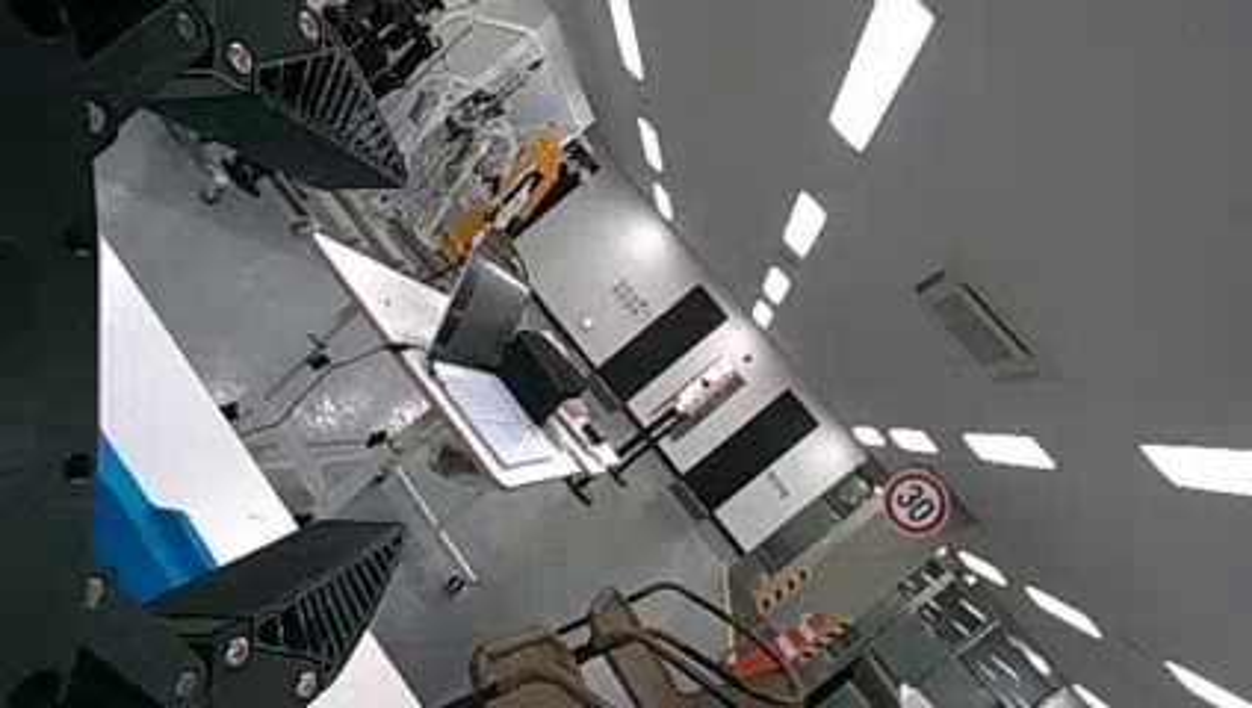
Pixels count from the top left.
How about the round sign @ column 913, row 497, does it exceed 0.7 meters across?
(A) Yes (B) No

B

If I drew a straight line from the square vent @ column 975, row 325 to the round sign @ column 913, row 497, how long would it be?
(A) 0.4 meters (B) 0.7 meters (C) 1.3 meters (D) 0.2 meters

C

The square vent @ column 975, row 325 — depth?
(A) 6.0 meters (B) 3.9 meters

B

